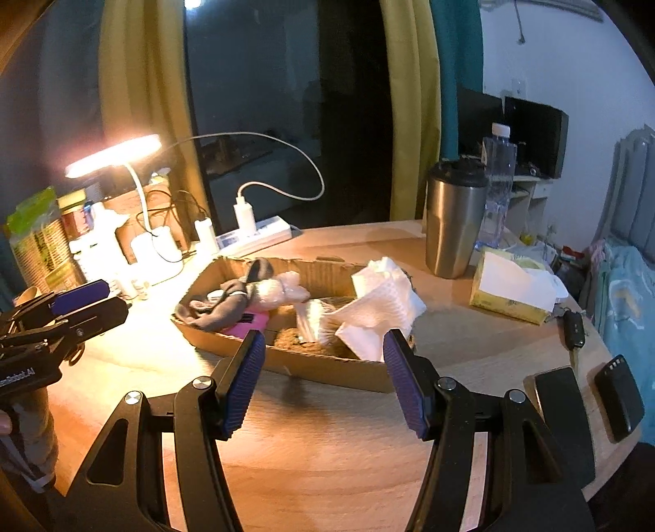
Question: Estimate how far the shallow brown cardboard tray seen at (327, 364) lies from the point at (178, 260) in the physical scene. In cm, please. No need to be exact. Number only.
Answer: 39

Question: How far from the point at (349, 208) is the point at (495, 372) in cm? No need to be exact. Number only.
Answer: 88

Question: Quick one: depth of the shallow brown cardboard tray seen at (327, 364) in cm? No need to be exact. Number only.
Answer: 20

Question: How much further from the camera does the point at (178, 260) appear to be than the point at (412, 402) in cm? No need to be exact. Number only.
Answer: 37

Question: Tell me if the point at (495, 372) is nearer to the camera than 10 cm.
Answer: Nope.

